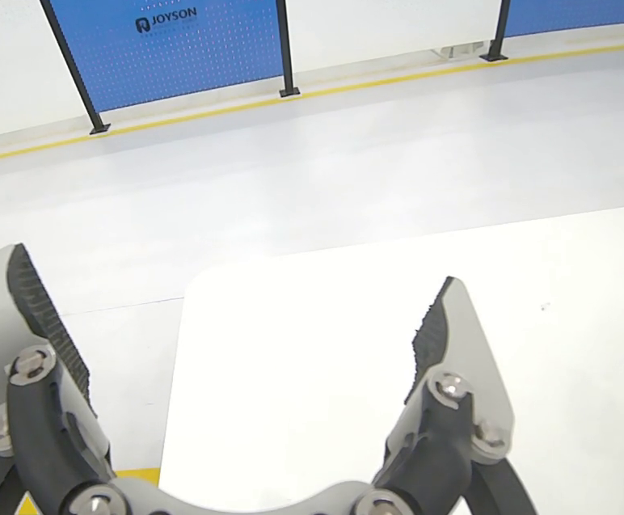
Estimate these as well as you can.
sensor-to-spot at pixel column 546, row 475 distance (m) = 0.31
the spot at pixel column 487, row 64 or the spot at pixel column 125, row 51 in front = spot at pixel column 125, row 51
the spot at pixel column 169, row 210 distance from lens (m) = 1.80
the spot at pixel column 547, row 68 distance from viewpoint (m) = 2.55
the spot at pixel column 410, row 128 distance from viewpoint (m) = 2.16
camera depth of the spot at pixel column 230, row 244 (m) = 1.61
